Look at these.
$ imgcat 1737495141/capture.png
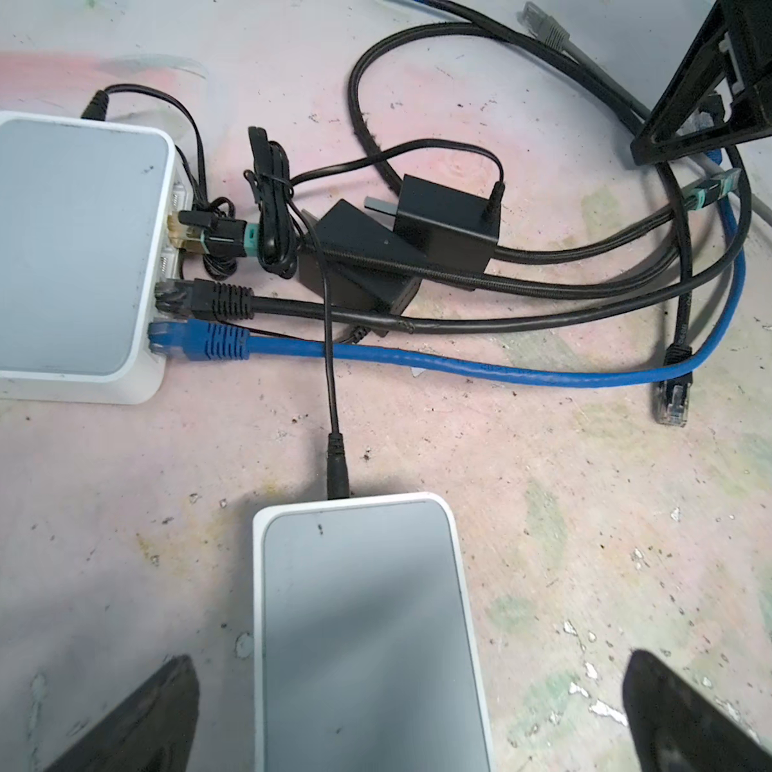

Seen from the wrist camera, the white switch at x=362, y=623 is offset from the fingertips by 13 mm to the left.
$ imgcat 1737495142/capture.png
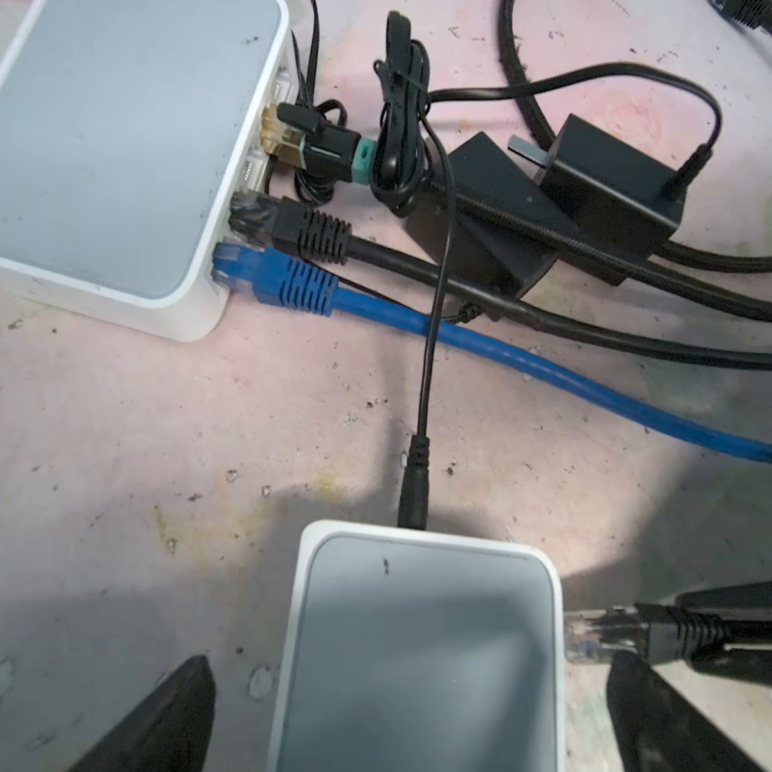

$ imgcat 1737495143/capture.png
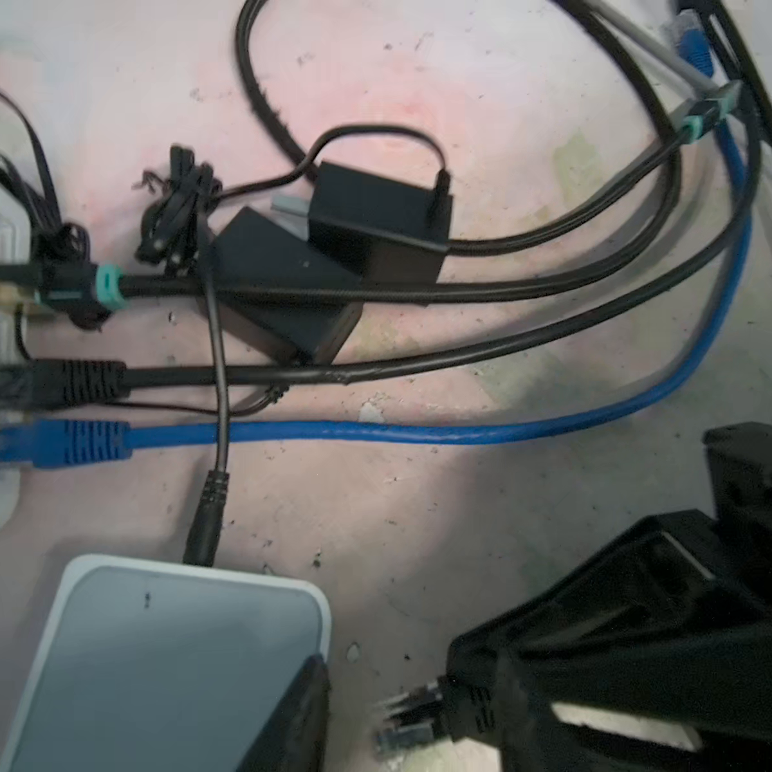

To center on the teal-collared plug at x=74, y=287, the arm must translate left.
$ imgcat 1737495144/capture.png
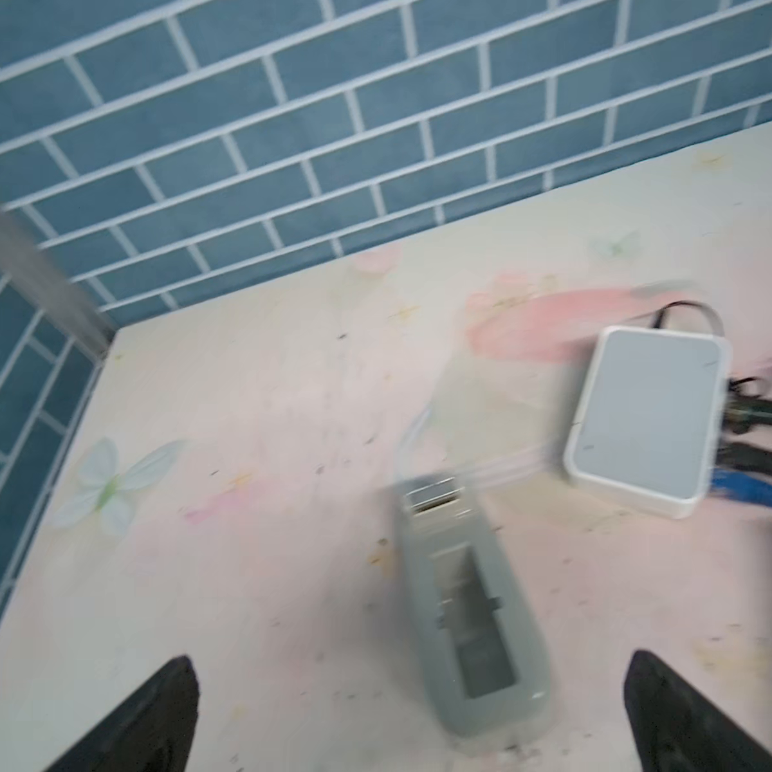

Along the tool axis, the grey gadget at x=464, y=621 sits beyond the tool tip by 77 mm.
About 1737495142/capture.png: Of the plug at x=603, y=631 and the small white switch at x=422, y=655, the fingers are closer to the small white switch.
